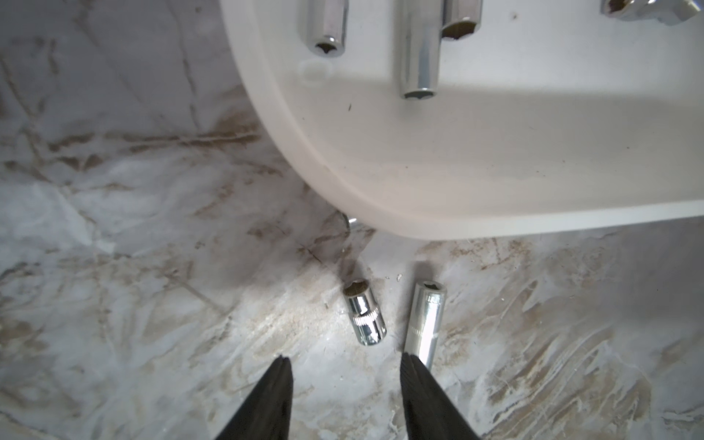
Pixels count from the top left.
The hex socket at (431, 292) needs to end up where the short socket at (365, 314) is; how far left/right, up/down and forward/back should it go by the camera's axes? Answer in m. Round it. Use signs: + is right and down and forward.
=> (-0.04, 0.01, -0.01)
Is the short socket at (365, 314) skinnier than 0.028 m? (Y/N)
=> Y
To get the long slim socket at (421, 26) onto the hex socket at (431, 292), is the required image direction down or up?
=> down
